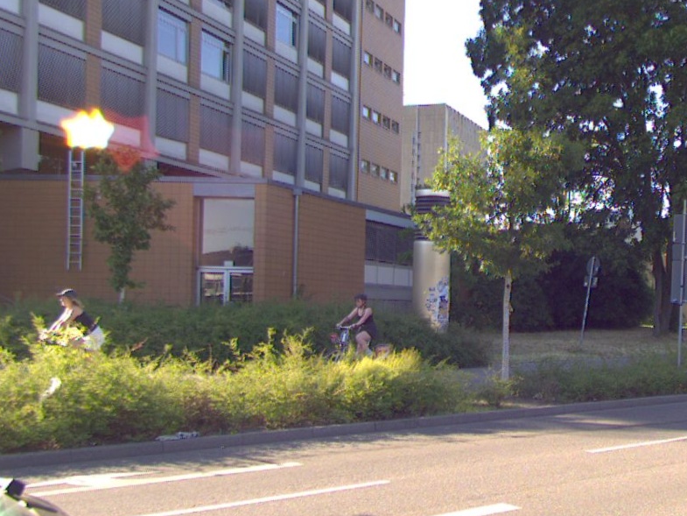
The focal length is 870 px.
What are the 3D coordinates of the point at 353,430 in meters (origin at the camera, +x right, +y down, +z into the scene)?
(0.14, 2.21, 11.53)

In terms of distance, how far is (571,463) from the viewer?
28.7 ft

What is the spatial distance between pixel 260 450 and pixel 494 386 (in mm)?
5139

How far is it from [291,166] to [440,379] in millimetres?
40394

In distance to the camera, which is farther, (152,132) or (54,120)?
(152,132)

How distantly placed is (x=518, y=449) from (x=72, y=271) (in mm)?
22637

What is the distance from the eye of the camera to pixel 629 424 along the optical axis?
12.0 meters

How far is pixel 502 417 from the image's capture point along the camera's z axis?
12.9 metres

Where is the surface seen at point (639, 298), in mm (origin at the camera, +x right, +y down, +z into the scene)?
(15828, 2043, 44901)

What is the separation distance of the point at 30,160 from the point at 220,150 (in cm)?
1285

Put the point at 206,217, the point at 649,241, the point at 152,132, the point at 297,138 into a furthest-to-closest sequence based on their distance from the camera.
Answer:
the point at 297,138 → the point at 152,132 → the point at 649,241 → the point at 206,217

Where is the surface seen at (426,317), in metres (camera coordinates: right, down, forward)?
(2.09, 1.41, 21.35)

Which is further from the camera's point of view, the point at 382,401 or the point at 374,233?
the point at 374,233

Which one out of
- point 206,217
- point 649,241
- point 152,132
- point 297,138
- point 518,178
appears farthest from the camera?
point 297,138

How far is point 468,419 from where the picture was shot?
12613 millimetres

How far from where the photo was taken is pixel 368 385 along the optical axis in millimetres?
11993

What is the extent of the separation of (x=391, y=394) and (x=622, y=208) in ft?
77.2

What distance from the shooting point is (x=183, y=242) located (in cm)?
2818

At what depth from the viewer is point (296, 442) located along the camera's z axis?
1042 cm

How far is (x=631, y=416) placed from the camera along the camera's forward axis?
13077mm

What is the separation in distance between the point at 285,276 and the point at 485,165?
46.6 feet

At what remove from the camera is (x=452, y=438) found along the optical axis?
34.7 ft

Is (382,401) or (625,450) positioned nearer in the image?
(625,450)
